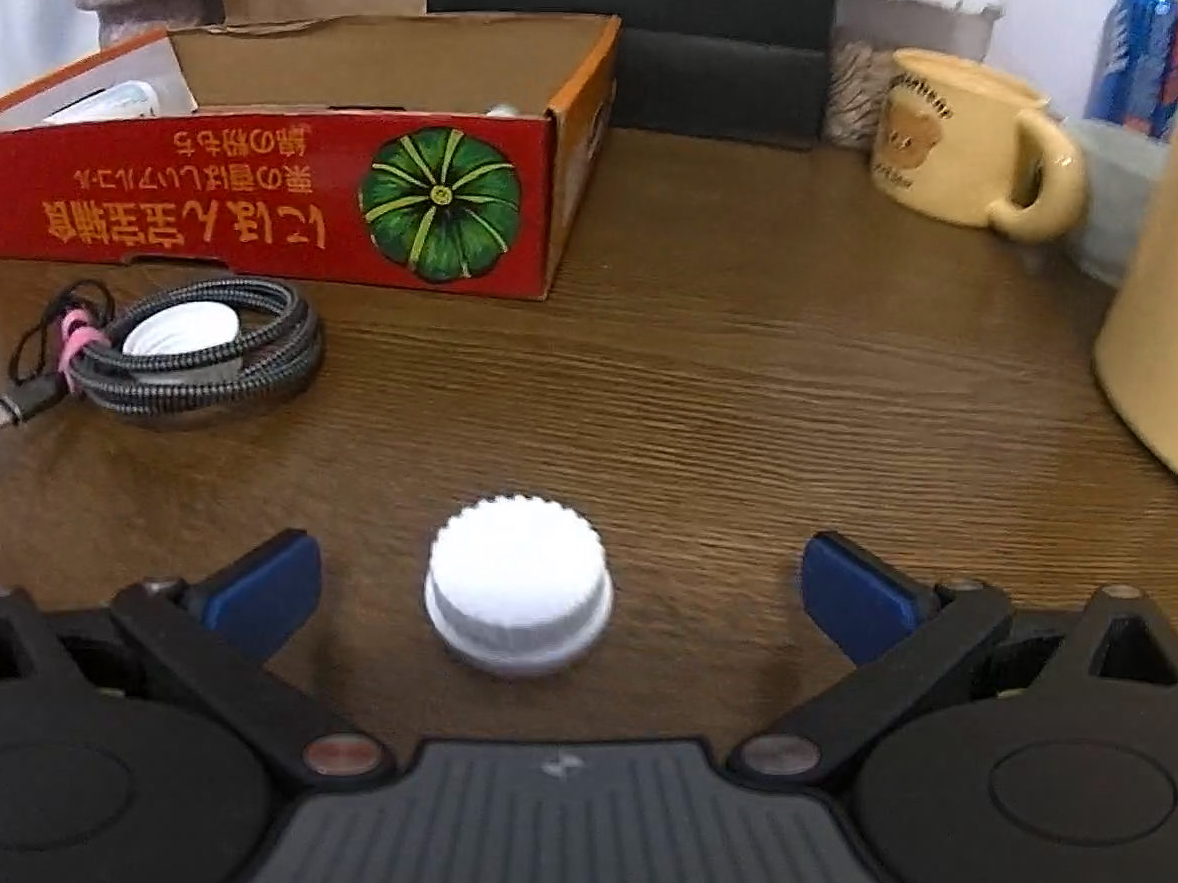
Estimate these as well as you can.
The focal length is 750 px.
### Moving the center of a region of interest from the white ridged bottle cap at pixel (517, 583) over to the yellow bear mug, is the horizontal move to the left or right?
Right.

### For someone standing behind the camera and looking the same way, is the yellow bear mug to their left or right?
Right.

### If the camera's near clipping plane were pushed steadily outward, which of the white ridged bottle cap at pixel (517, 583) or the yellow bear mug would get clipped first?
The white ridged bottle cap.

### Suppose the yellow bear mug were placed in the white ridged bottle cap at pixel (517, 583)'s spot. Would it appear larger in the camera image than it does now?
Yes.

